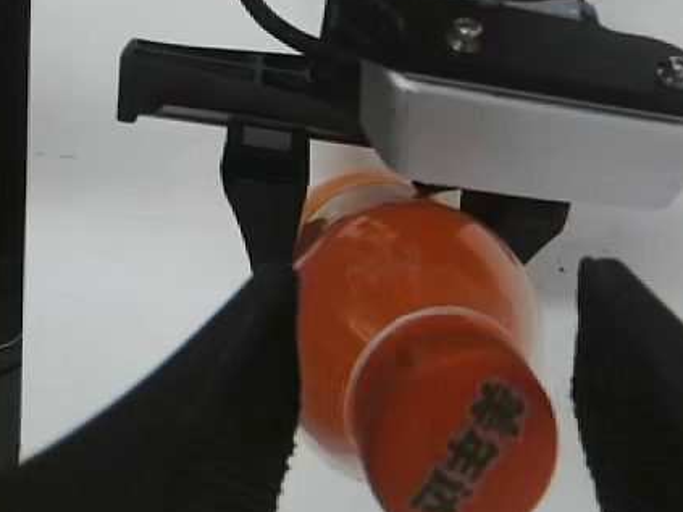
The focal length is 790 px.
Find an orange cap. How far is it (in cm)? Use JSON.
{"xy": [452, 419], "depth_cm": 11.6}
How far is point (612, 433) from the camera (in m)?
0.101
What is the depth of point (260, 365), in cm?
9.3
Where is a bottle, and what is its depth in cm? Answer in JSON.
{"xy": [423, 396], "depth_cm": 11.5}
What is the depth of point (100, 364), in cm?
34.5
